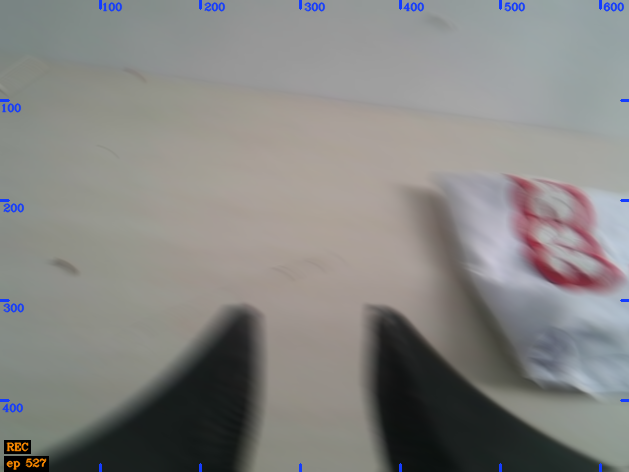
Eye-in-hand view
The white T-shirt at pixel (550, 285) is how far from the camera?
Approx. 38.2cm

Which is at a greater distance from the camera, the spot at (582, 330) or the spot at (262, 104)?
The spot at (262, 104)

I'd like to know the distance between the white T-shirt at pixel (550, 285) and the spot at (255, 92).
Approx. 44.4cm

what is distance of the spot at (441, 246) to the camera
Approx. 43.5cm

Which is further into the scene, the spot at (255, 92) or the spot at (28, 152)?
The spot at (255, 92)

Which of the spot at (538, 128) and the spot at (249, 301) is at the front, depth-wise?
The spot at (249, 301)

